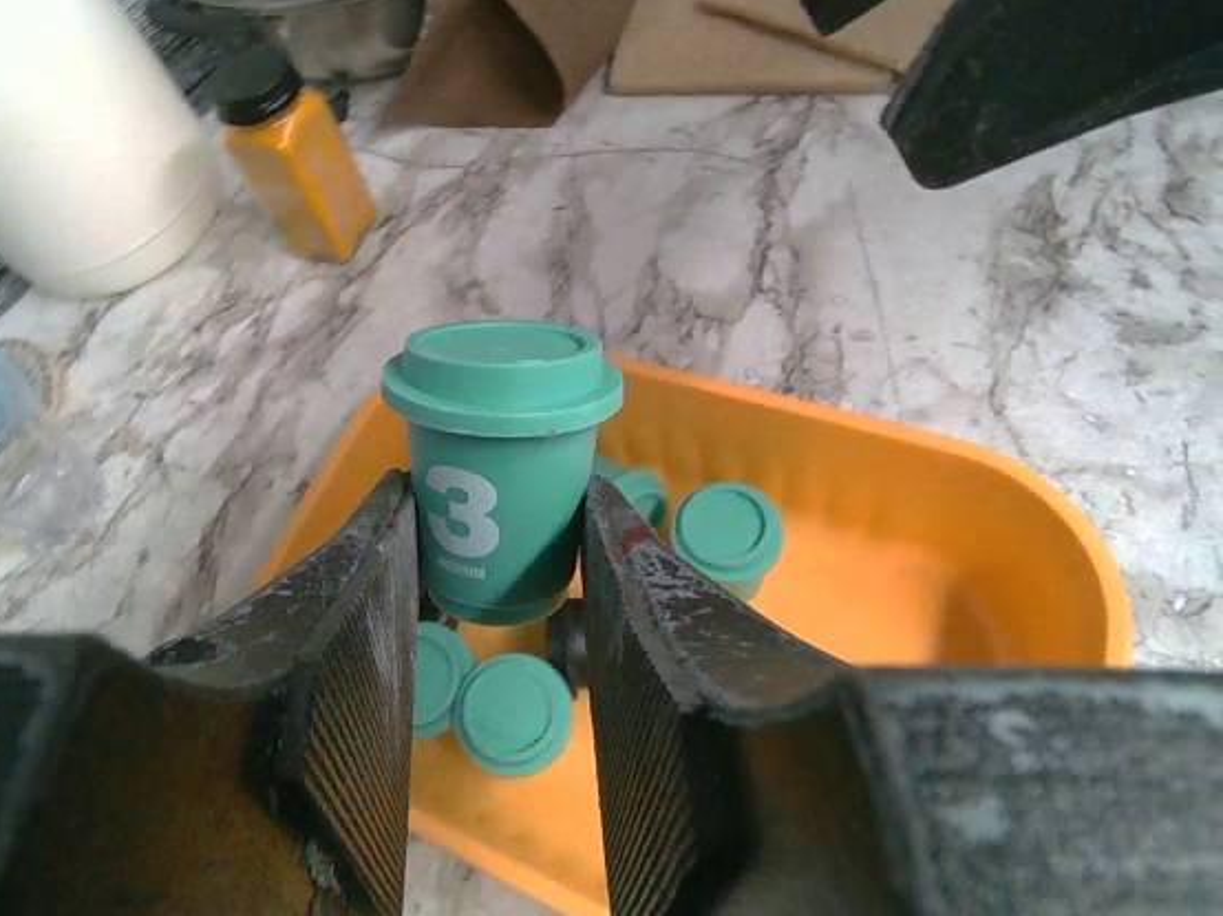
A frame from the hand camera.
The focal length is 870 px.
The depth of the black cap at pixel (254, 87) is 0.384 meters.
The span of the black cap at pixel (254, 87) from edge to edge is 0.037 meters.
